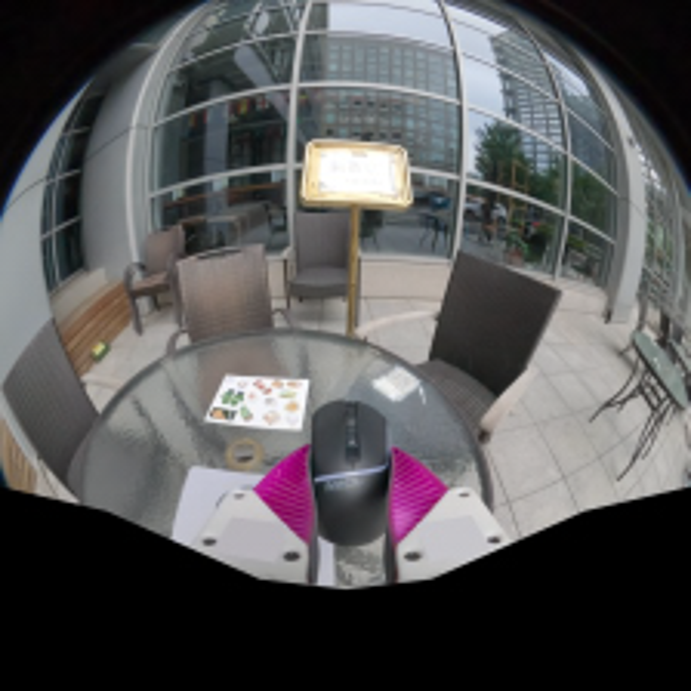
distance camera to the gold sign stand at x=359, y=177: 91.5 centimetres.
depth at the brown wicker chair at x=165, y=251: 235.9 centimetres.
